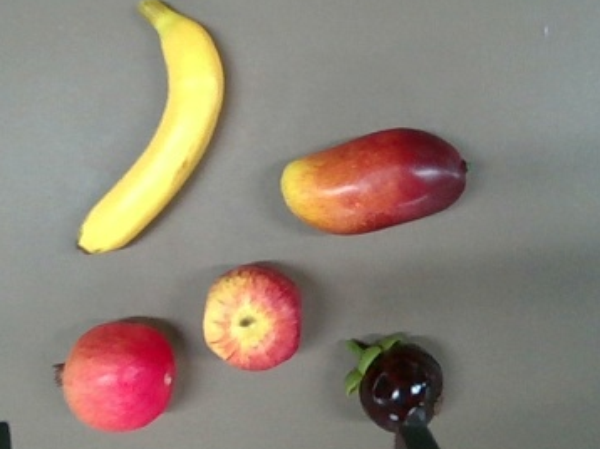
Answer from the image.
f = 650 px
Q: Ignore everything else; how wide is the red fruit at <118, 377>?
A: 7.9 centimeters
Q: Along the viewing direction, how far away is the banana at <163, 129>?
A: 45.4 centimeters
Q: If I'm looking through this camera, how far away is the red fruit at <118, 377>?
A: 43.7 centimeters
